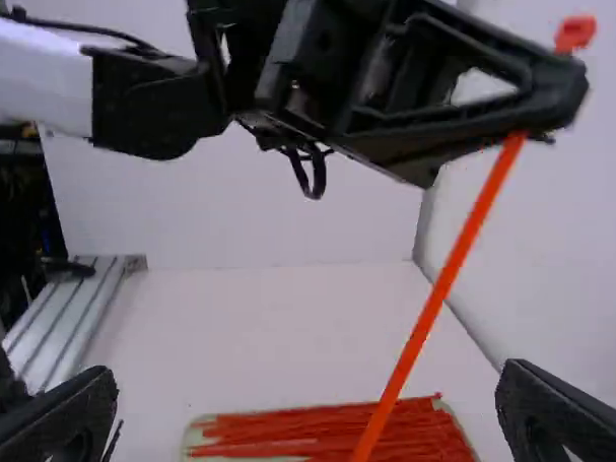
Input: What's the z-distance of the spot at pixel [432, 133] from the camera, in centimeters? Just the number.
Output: 14.4
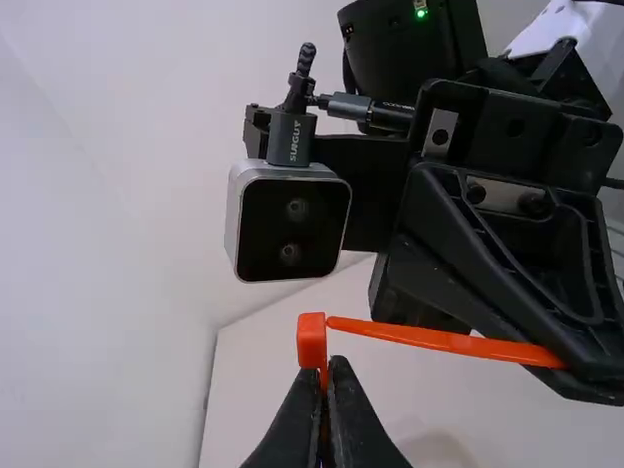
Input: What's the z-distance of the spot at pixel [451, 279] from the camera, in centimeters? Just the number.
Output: 11.3
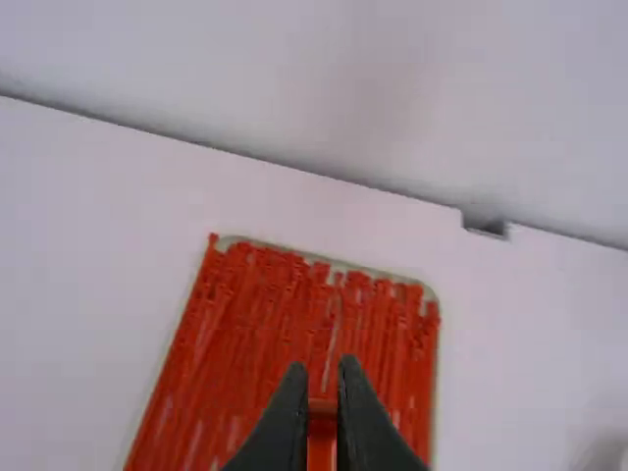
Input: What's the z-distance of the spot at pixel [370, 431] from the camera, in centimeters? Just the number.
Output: 6.0
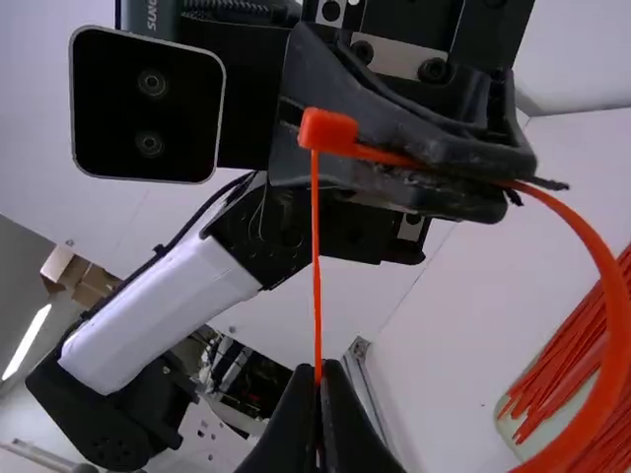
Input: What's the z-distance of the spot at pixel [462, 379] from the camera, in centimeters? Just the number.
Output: 59.6
